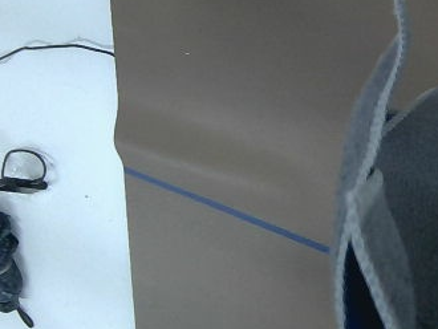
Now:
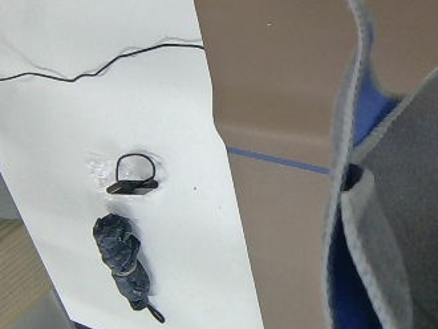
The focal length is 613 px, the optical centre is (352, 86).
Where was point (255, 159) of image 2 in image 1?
[149, 183]
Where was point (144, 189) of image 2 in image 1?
[30, 188]
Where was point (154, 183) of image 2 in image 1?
[43, 184]
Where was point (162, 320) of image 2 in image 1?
[31, 325]
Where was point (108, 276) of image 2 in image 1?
out of view
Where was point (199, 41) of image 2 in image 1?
[111, 49]
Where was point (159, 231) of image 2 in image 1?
[41, 234]
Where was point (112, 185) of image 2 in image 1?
out of view
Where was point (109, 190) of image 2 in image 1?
out of view
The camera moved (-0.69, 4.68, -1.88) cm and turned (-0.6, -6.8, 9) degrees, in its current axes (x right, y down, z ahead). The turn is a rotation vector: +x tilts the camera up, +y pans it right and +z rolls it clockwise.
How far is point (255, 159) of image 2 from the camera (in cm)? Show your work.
Same point in image 1: (149, 183)
Lens distortion: small
Without the rotation = (149, 183) rotated by (0.6, 6.8, -9) degrees = (243, 198)
Shift in y = 198 - 159 = 39 px
Pixels from centre = 198 - 86 = 112 px
Depth = (focal length · move down - pixels from centre · move ahead) / shift = (613 · 4.68 - 112 · (-1.88)) / 39 = (2868.84 - (-210.56)) / 39 = 3079.4 / 39 = 79.0 cm
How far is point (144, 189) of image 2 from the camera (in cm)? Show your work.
Same point in image 1: (30, 188)
Lens distortion: small
Without the rotation = (30, 188) rotated by (0.6, 6.8, -9) degrees = (136, 217)
Shift in y = 217 - 189 = 28 px
Pixels from centre = 217 - 86 = 131 px
Depth = (focal length · move down - pixels from centre · move ahead) / shift = (613 · 4.68 - 131 · (-1.88)) / 28 = (2868.84 - (-246.28)) / 28 = 3115.12 / 28 = 111.3 cm
